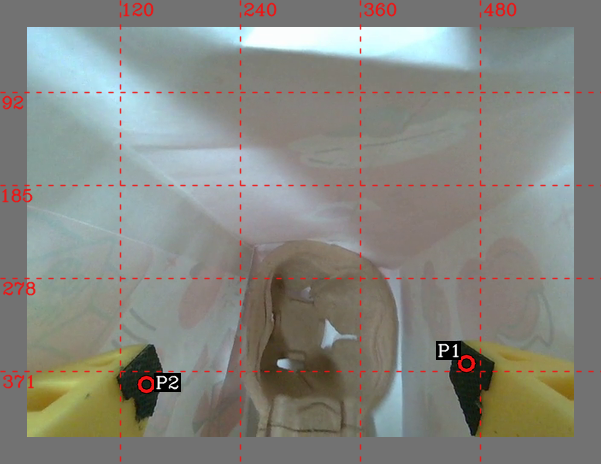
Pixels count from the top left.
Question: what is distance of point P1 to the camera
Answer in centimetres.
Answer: 8.7

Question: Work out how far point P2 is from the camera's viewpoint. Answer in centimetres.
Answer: 8.6

